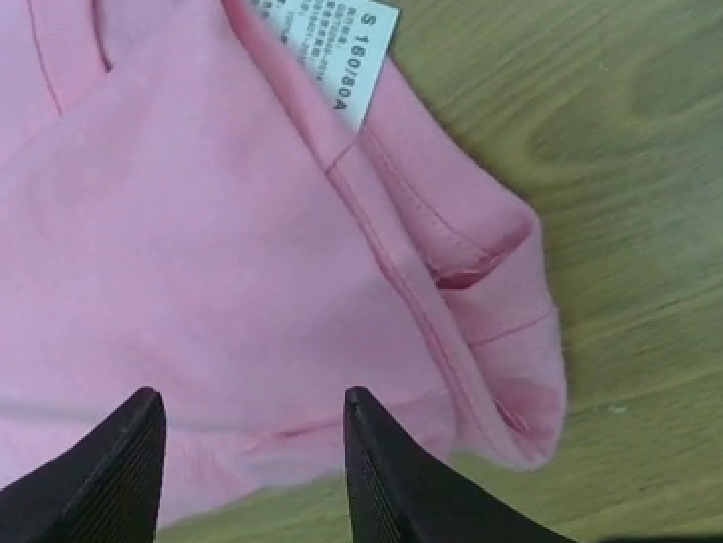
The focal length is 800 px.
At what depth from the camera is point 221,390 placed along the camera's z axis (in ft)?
0.683

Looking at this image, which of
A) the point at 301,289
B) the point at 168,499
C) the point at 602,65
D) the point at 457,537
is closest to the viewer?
the point at 457,537

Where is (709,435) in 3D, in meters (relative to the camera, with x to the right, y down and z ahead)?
(0.083, 0.039, 0.196)

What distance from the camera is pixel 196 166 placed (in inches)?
7.80

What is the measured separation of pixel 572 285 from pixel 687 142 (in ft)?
0.131

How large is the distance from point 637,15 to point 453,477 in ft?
0.388

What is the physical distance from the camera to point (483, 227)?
0.191 meters

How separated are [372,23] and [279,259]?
6.1cm

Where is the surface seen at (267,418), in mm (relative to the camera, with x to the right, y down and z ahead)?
(-25, 39, 206)

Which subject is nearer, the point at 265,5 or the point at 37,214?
the point at 265,5

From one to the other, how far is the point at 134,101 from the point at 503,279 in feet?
0.325

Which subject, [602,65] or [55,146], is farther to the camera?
[55,146]

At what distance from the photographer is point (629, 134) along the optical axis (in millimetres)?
181

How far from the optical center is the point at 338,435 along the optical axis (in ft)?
0.657

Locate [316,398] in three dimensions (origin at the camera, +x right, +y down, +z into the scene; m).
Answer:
(-0.012, 0.032, 0.201)

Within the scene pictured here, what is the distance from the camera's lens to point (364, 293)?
7.62 inches

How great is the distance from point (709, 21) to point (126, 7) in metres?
0.135

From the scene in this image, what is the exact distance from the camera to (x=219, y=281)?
0.681 ft

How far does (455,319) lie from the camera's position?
0.628 feet

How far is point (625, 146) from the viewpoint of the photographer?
182 millimetres

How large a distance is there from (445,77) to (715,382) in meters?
0.095

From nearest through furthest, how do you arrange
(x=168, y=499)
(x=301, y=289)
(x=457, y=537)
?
(x=457, y=537) < (x=301, y=289) < (x=168, y=499)

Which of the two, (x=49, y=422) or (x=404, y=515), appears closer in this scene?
(x=404, y=515)
